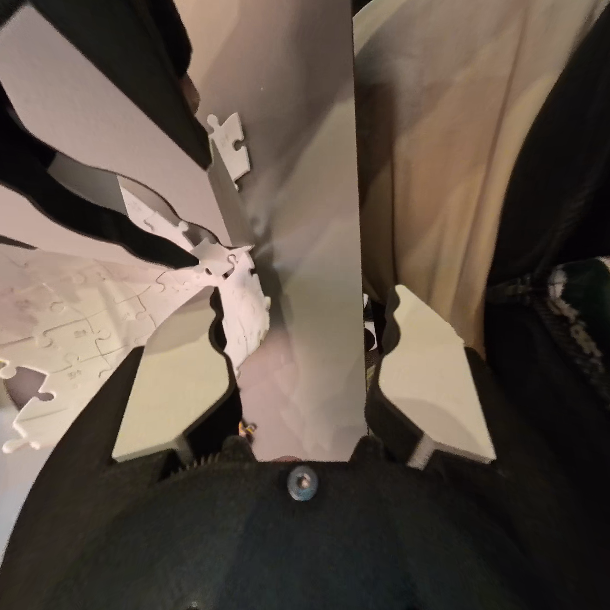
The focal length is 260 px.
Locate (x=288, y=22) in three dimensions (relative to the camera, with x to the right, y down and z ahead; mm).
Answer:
(-8, -138, 125)

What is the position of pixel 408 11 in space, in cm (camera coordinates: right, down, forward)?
(6.2, -17.6, 15.4)

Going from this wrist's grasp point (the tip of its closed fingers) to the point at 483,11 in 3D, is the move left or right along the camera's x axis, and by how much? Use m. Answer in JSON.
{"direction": "right", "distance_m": 0.094}

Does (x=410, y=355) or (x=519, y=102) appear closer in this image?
(x=410, y=355)

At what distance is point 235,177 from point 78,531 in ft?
0.49

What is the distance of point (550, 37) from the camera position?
0.12m

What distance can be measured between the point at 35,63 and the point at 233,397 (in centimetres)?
8.1

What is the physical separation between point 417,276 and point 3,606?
0.654ft

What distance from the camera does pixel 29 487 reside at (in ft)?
0.81

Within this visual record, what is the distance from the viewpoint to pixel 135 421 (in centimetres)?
6.4

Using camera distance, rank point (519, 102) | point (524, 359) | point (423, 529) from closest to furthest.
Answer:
point (423, 529) → point (524, 359) → point (519, 102)

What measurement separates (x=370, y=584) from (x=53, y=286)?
17.6 cm

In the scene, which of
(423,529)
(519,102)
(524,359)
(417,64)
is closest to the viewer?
(423,529)

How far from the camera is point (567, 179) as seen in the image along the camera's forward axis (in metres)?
0.09

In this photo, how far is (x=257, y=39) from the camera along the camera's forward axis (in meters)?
0.13

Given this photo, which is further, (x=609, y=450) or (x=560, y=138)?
(x=560, y=138)

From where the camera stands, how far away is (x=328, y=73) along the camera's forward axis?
4.95 inches

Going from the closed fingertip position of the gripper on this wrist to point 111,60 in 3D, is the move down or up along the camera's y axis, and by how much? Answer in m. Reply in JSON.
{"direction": "up", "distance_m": 0.037}

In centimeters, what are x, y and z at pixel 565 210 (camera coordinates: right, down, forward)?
(9.0, -3.3, 8.9)

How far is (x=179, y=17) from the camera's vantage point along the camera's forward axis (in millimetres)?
72

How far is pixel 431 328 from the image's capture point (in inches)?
3.69

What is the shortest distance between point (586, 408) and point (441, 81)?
0.17 meters

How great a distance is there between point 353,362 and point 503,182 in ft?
0.40

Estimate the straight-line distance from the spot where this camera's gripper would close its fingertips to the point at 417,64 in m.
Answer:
0.15

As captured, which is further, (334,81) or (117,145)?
(334,81)

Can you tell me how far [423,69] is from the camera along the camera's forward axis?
0.490 ft

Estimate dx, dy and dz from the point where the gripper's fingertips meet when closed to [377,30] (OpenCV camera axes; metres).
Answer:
(0.045, -0.161, 0.017)
